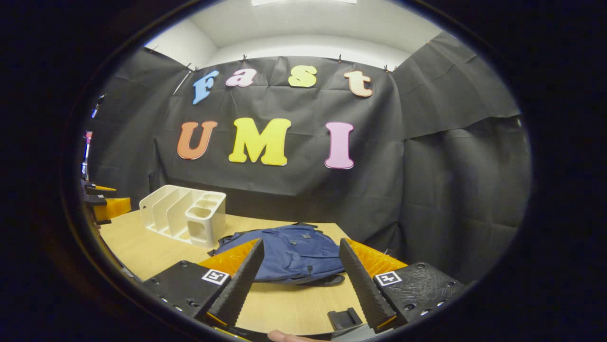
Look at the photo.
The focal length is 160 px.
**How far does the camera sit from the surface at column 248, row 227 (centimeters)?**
71.8 cm.

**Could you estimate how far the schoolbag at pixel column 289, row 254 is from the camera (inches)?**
14.5 in.

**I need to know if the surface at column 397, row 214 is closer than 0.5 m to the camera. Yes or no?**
No.

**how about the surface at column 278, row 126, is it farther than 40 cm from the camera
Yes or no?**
Yes.

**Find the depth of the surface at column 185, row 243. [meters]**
0.418 m.

